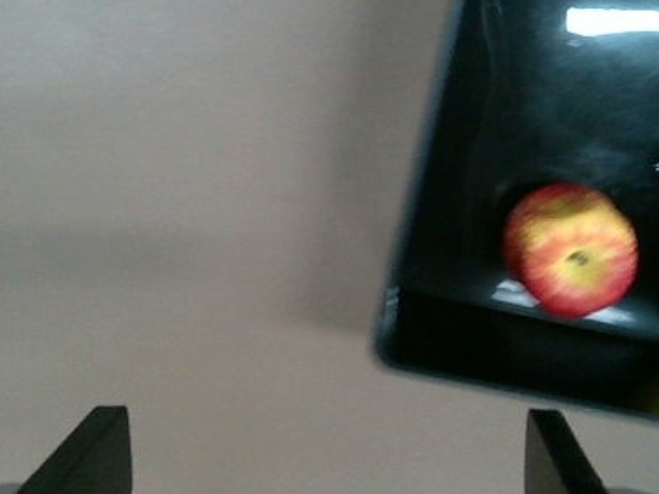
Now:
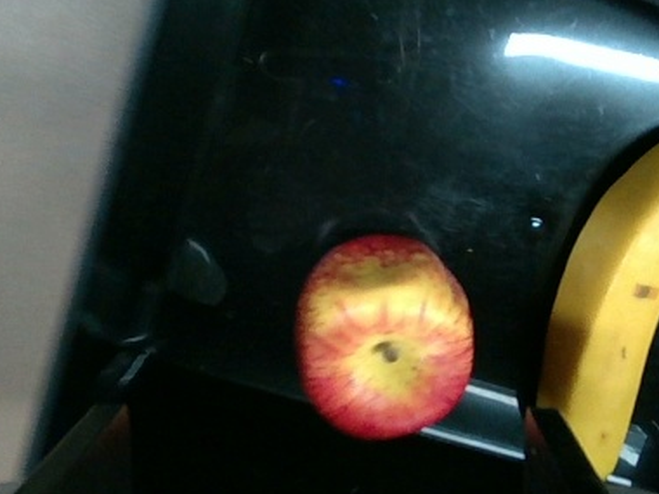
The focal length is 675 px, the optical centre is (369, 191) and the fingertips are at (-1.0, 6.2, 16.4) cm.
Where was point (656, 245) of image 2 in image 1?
out of view
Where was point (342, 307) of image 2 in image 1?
[547, 232]
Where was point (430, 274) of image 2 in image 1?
[602, 205]
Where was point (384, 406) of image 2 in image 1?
[580, 294]
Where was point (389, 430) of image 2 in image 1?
[584, 309]
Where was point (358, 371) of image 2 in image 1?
[561, 272]
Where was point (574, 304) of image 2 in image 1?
out of view
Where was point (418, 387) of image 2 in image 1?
[601, 280]
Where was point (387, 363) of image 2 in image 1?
[580, 266]
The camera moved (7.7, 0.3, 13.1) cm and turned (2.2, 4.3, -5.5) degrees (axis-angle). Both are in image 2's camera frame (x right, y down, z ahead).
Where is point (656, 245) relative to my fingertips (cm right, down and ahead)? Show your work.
In image 1: out of view, so can't triangulate
Depth ≈ 26.4 cm
Right of the camera = (x - centre x) * depth / focal length = (656 - 369) * 26.4 / 675 = 11.2 cm
Down from the camera = (y - centre y) * depth / focal length = (245 - 191) * 26.4 / 675 = 2.1 cm
Offset = (right, down, depth) - fingertips = (11.2, 2.1, 26.4) - (-1.0, 6.2, 16.4) = (12.2, -4.1, 10.0) cm
Between the fingers? no
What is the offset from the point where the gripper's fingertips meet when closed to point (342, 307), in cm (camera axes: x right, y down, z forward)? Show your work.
In image 1: (547, 232)
Lens distortion: small
Corrected for the turn = (547, 232) rotated by (-2.2, -4.3, 5.5) degrees = (488, 271)
Shift in x = 488 - 342 = 146 px
Pixels from centre = 488 - 369 = 119 px
Depth = (focal length * move right - pixels from centre * move ahead) / shift = (675 * 7.7 - 119 * 13.1) / 146 = (5197.5 - 1558.9) / 146 = 3638.6 / 146 = 24.9 cm
Right of the camera = (x - centre x) * depth / focal length = (342 - 369) * 24.9 / 675 = -1.0 cm
Down from the camera = (y - centre y) * depth / focal length = (307 - 191) * 24.9 / 675 = 4.3 cm
Offset = (right, down, depth) - fingertips = (-1.0, 4.3, 24.9) - (-1.0, 6.2, 16.4) = (0.0, -1.9, 8.5) cm
Between the fingers? no
